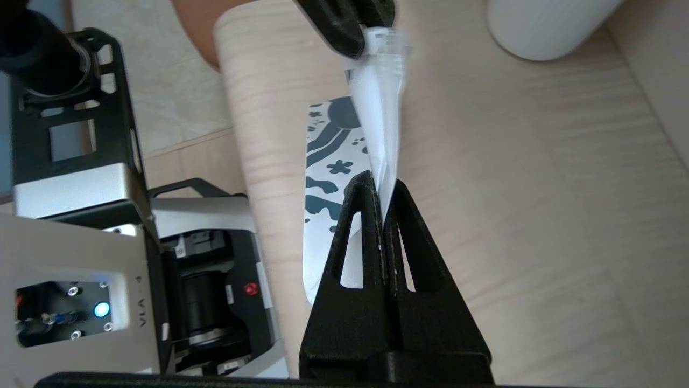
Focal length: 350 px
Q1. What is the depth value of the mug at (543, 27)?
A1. The mug at (543, 27) appears at a camera distance of 10.5 inches.

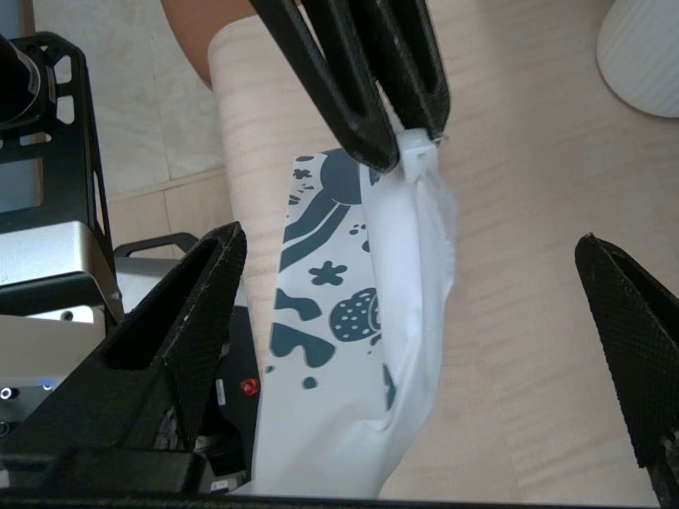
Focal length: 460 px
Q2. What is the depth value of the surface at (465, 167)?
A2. The surface at (465, 167) appears at a camera distance of 10.6 inches.

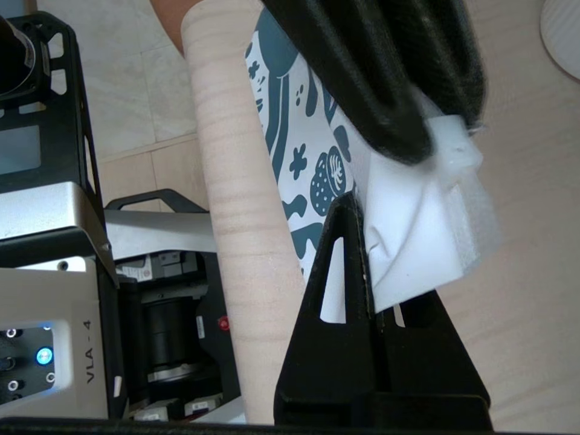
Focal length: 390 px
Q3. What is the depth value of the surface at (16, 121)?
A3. The surface at (16, 121) appears at a camera distance of 19.4 inches.

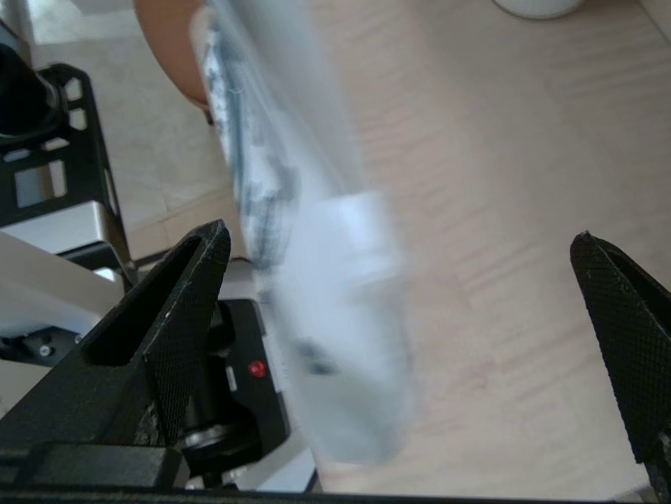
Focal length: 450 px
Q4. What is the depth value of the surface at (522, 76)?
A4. The surface at (522, 76) appears at a camera distance of 12.9 inches.

